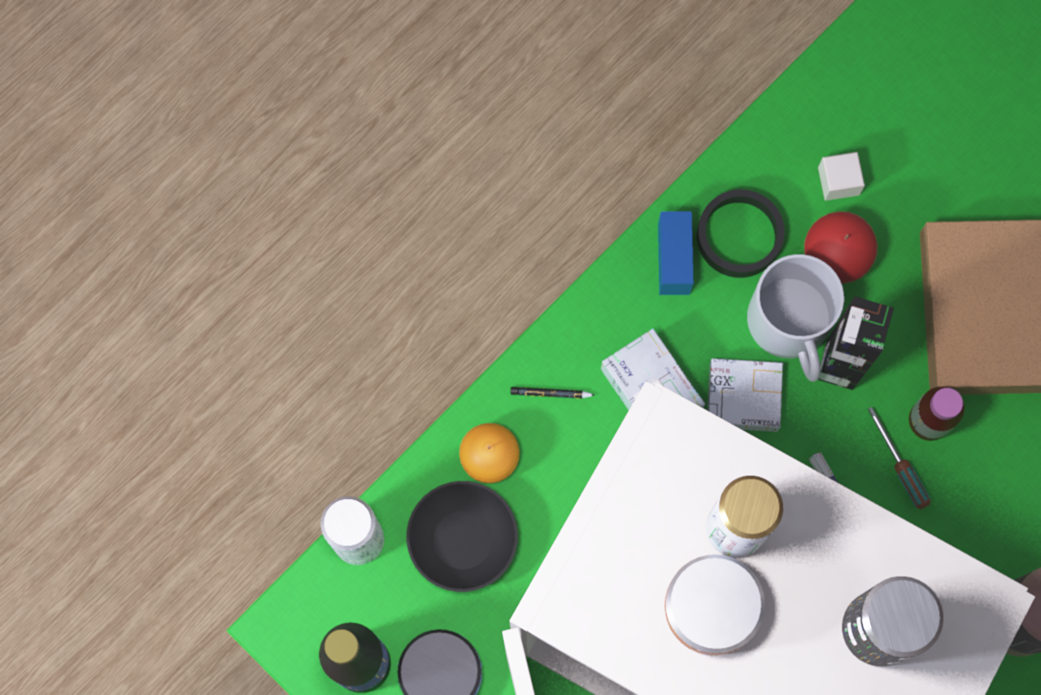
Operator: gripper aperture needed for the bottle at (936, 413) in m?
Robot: about 0.04 m
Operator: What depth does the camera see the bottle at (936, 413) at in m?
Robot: about 2.04 m
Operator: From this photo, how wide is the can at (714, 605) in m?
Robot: about 0.09 m
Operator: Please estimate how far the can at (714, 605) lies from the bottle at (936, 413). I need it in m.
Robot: about 0.43 m
